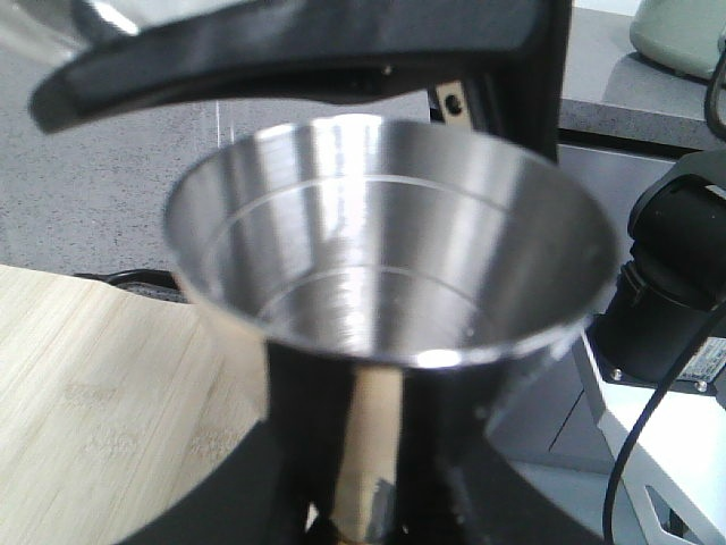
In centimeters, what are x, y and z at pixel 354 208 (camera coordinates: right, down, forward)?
(-0.2, -0.8, 11.3)

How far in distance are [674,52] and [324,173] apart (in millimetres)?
896

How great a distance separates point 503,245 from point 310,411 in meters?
0.057

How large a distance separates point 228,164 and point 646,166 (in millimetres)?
796

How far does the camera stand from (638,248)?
439mm

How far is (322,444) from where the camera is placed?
0.066 meters

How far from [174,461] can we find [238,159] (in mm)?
175

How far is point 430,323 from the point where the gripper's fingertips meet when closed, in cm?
2.3

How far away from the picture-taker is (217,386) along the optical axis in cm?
25.8

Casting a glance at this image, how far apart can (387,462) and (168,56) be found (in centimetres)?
5.6

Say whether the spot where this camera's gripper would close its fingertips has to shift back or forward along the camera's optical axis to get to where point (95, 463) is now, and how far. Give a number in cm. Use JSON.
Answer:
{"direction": "forward", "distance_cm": 10.5}

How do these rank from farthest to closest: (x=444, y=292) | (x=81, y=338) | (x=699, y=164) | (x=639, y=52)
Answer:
(x=639, y=52)
(x=699, y=164)
(x=81, y=338)
(x=444, y=292)

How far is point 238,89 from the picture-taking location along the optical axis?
80mm

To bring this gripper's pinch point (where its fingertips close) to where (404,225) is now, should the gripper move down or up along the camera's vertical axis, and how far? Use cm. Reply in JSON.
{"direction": "up", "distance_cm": 3.8}

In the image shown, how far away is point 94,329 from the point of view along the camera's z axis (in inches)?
10.87

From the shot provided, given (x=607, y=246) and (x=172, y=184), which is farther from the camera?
(x=172, y=184)

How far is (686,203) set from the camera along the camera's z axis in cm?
40.2

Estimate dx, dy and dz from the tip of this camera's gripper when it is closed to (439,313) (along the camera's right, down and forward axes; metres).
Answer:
(0.017, -0.019, 0.003)

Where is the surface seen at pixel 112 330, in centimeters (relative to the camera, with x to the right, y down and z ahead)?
(-12.3, 4.0, 27.7)

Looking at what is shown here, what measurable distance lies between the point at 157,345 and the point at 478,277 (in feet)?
0.681

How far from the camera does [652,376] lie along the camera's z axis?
458 millimetres

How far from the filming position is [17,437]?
0.225 meters

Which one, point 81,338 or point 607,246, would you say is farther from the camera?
point 81,338

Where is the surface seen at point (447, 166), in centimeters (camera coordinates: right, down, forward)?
(1.6, -1.6, 10.7)

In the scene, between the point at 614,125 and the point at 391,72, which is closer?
the point at 391,72

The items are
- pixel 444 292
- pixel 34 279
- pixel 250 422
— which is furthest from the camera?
pixel 34 279

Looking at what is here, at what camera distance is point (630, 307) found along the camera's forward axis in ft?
1.467
